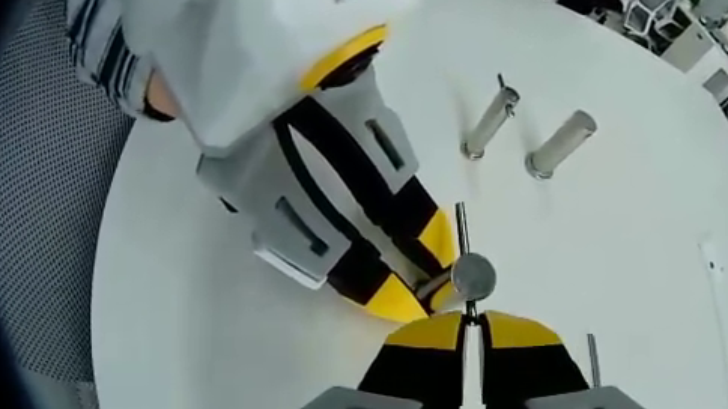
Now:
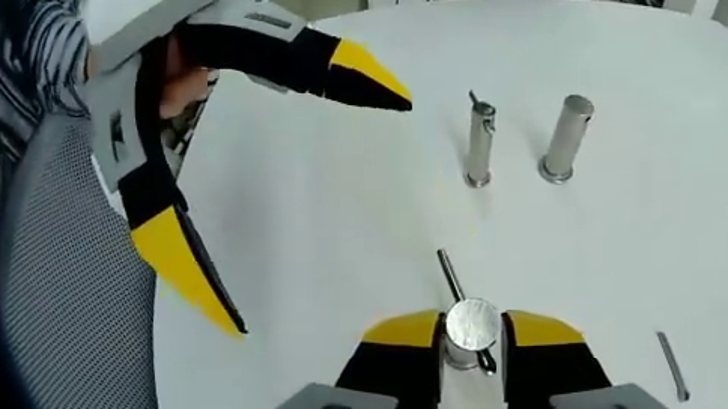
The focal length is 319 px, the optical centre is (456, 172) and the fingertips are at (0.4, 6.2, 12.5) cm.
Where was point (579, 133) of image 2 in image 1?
[575, 144]
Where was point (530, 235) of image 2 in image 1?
[505, 216]
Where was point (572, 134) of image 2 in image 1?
[568, 143]
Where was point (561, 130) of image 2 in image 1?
[560, 135]
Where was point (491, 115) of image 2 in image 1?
[514, 101]
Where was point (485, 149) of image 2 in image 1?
[493, 128]
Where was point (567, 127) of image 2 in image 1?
[567, 135]
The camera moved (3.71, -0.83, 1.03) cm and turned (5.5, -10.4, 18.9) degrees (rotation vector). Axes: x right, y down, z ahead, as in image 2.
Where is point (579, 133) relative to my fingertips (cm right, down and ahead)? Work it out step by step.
Match in image 1: (575, 144)
Lens distortion: small
Corrected for the turn = (575, 144) rotated by (-5.5, 10.4, -18.9) degrees = (632, 123)
Shift in x = 632 - 579 = 53 px
Pixels from centre = 632 - 456 = 176 px
Depth = (focal length · move right - pixels from centre · move ahead) / shift = (319 · 3.71 - 176 · 1.03) / 53 = (1183.49 - 181.28) / 53 = 1002.21 / 53 = 18.9 cm
Right of the camera ≈ 7.7 cm
Down from the camera ≈ -2.5 cm
Offset = (right, down, depth) - fingertips = (7.7, -2.5, 18.9) - (0.4, 6.2, 12.5) = (7.3, -8.7, 6.4) cm
If I closed now, would that point be between the fingertips? no
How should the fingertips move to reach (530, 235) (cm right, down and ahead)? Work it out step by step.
Match in image 1: (505, 216)
Lens distortion: small
Corrected for the turn = (505, 216) rotated by (-5.5, 10.4, -18.9) degrees = (585, 221)
Shift in x = 585 - 530 = 55 px
Pixels from centre = 585 - 456 = 129 px
Depth = (focal length · move right - pixels from centre · move ahead) / shift = (319 · 3.71 - 129 · 1.03) / 55 = (1183.49 - 132.87) / 55 = 1050.62 / 55 = 19.1 cm
Right of the camera ≈ 4.6 cm
Down from the camera ≈ 3.9 cm
Offset = (right, down, depth) - fingertips = (4.6, 3.9, 19.1) - (0.4, 6.2, 12.5) = (4.2, -2.3, 6.6) cm
If I closed now, would that point be between the fingertips? no
